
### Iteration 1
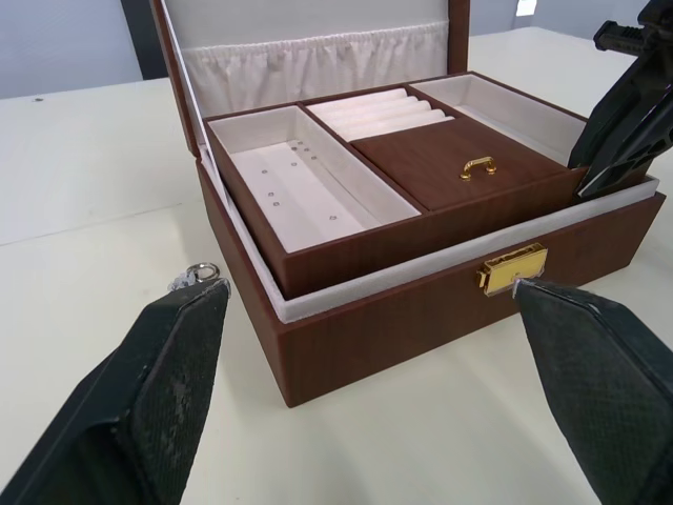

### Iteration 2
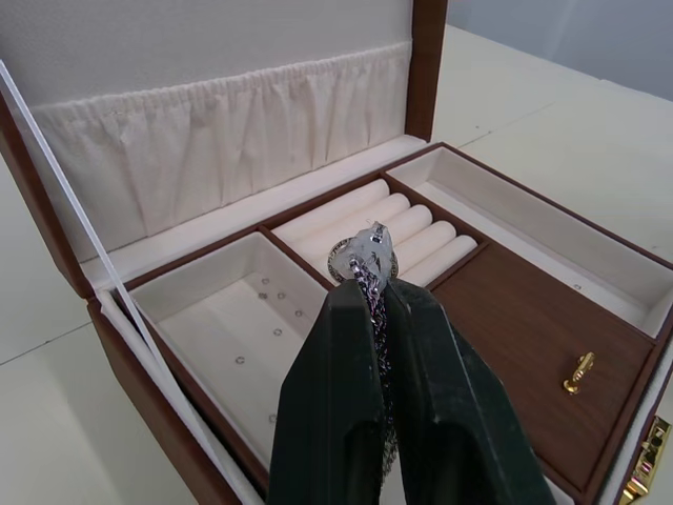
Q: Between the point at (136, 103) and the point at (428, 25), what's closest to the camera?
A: the point at (136, 103)
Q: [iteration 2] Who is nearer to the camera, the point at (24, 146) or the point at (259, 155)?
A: the point at (24, 146)
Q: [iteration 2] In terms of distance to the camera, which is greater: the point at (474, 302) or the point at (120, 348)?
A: the point at (474, 302)
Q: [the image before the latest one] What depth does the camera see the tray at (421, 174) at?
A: approximately 0.212 m
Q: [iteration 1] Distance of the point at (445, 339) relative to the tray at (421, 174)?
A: approximately 0.084 m
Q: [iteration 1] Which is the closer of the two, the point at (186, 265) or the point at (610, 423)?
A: the point at (610, 423)
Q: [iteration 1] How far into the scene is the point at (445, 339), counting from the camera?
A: approximately 0.209 m
